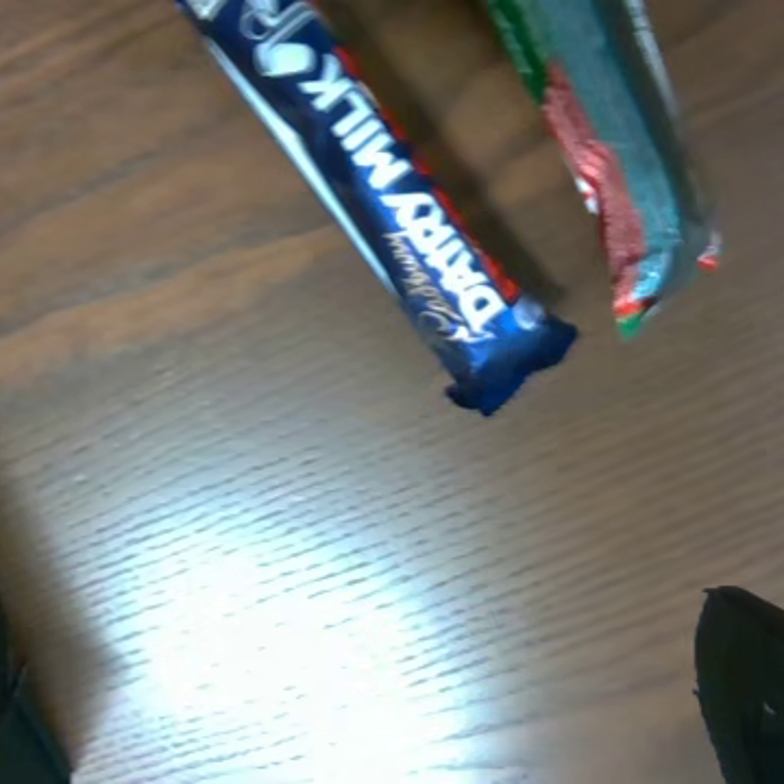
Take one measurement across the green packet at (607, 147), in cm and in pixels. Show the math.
Physical size ≈ 2.7 cm
Edges: (569, 163), (676, 119)
Apparent size = √((676 - 569)² + (163 - 119)²) = 116 px
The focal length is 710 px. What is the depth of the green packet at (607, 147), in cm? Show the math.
Distance from the camera = focal length × physical size / apparent size = 710 × 2.7 / 116 = 16.5 cm
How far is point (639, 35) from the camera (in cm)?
16.0
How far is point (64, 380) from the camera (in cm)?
20.9
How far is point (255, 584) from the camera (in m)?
0.224
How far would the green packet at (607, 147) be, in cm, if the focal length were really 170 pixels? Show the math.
Distance from the camera = focal length × physical size / apparent size = 170 × 2.7 / 116 = 4.0 cm
